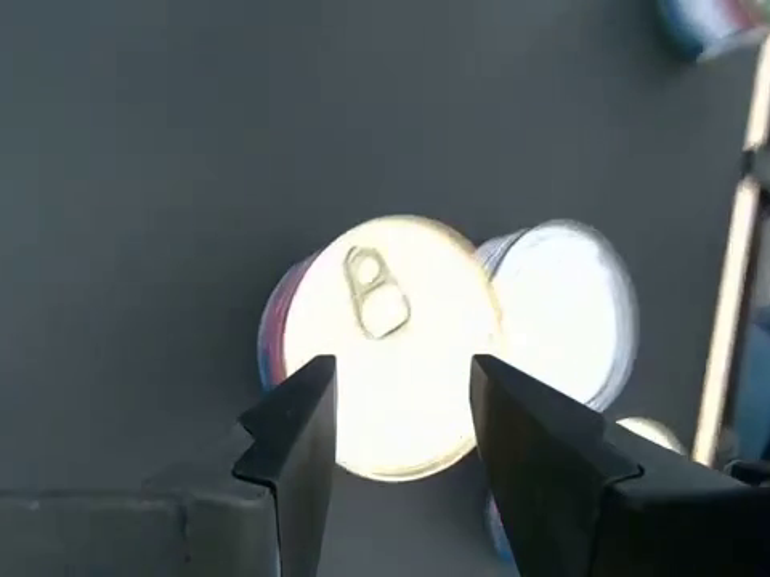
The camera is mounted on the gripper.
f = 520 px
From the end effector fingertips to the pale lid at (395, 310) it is 65 millimetres.
